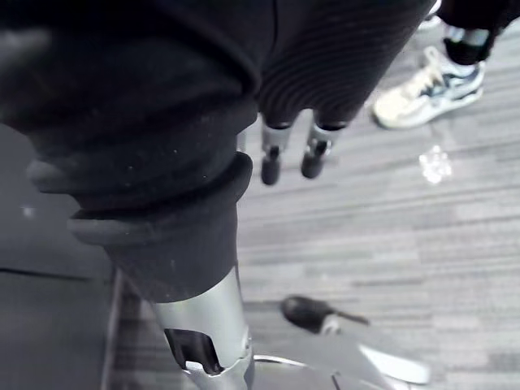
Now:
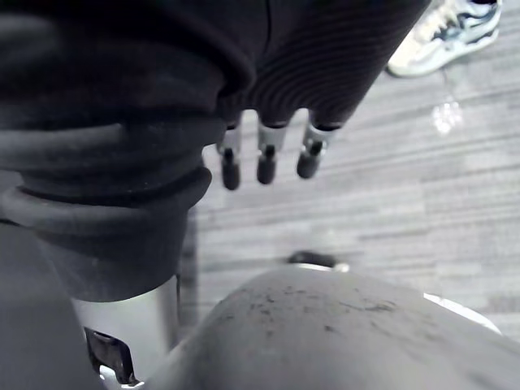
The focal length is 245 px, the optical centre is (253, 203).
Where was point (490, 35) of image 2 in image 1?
[475, 93]
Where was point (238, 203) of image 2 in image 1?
hidden
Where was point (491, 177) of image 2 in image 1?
[484, 227]
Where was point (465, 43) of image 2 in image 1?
[451, 100]
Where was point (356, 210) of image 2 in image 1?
[350, 254]
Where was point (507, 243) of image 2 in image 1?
[503, 296]
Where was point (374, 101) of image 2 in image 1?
[365, 149]
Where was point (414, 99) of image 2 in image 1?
[404, 149]
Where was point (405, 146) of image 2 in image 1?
[397, 193]
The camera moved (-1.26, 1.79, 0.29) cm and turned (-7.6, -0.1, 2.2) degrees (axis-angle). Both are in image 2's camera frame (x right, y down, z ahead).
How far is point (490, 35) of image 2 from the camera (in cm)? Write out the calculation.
Same point in image 1: (475, 93)
Lens distortion: too large to triangulate
Depth ≈ 48.7 cm
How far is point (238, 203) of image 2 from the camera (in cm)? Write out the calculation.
Same point in image 1: hidden, so can't triangulate
Depth ≈ 63.7 cm
